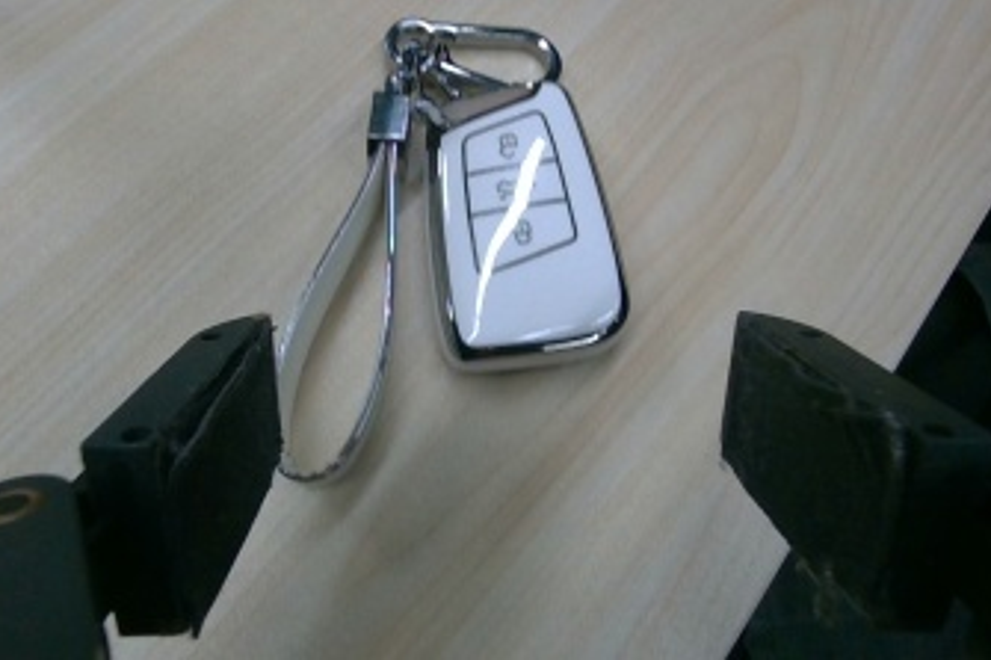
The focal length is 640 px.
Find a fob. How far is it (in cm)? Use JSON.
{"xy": [525, 250], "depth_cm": 13.6}
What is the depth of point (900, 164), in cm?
16.8
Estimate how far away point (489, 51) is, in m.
0.172
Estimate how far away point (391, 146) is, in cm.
14.9
